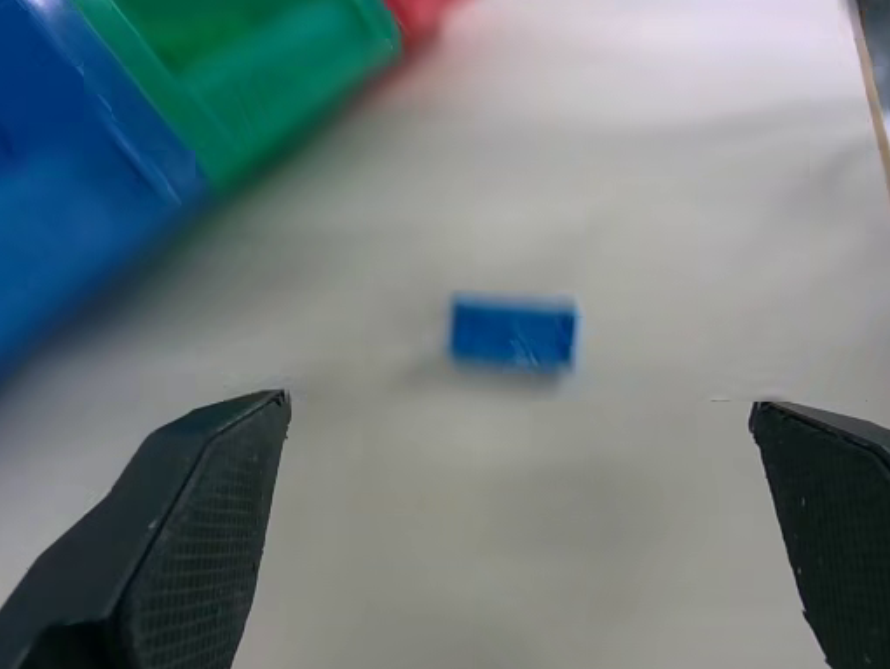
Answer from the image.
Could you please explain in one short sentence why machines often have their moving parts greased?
Grease reduces friction and wear between moving parts.

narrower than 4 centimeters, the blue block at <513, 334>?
Yes.

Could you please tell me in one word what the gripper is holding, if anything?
Nothing

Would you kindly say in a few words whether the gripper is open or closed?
It is open.

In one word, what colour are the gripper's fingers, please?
Black

